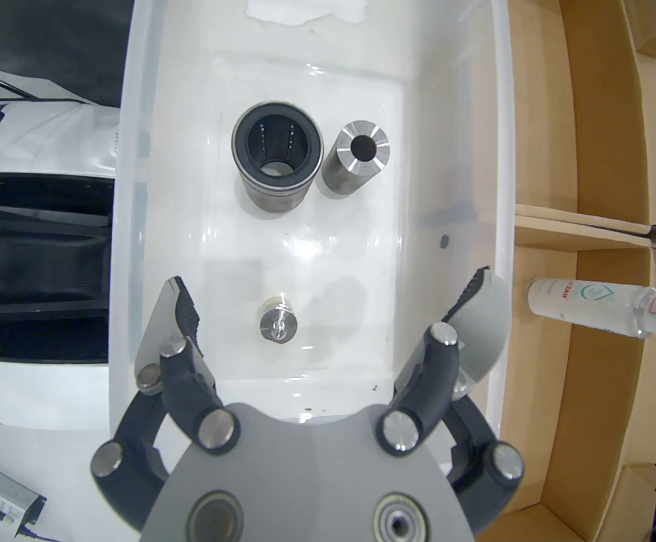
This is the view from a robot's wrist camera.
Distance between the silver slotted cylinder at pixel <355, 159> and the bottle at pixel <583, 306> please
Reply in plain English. 0.228 meters or so.
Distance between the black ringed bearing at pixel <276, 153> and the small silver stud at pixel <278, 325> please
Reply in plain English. 0.127 meters or so.
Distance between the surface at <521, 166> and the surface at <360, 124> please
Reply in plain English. 0.200 meters or so.
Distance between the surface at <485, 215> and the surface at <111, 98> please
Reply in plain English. 0.629 meters or so.
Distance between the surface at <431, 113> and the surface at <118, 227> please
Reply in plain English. 0.223 meters or so.
